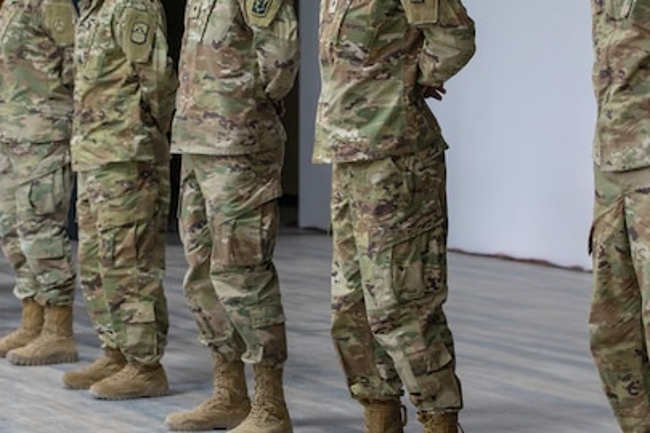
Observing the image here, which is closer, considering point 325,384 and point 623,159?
point 623,159

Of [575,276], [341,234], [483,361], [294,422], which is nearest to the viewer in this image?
[341,234]

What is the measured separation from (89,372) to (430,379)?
5.60 ft

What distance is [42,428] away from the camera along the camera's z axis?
4.75 m

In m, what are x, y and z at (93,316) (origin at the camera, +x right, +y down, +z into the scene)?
(-0.71, 0.31, 5.34)

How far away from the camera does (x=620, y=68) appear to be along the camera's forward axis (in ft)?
11.1

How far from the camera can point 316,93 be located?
1054 cm

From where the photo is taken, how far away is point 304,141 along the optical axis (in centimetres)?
1092

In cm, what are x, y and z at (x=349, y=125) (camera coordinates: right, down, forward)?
(5, -21, 394)

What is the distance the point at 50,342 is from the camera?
580cm

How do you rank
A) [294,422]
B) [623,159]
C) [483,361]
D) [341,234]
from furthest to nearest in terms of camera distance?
[483,361]
[294,422]
[341,234]
[623,159]

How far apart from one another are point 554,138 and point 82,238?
3942mm

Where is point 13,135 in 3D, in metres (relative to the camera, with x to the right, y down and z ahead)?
(-1.01, -0.26, 5.62)

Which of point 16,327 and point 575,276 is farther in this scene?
point 575,276

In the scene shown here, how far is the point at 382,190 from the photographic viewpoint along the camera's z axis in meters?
3.90

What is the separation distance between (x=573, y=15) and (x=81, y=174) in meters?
3.91

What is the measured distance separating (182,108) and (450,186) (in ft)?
16.5

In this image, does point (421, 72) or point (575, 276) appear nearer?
point (421, 72)

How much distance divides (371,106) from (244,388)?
3.97 feet

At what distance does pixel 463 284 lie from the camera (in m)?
8.08

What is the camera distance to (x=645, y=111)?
3332 mm

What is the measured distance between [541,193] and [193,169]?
4480mm

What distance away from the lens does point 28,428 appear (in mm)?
4751
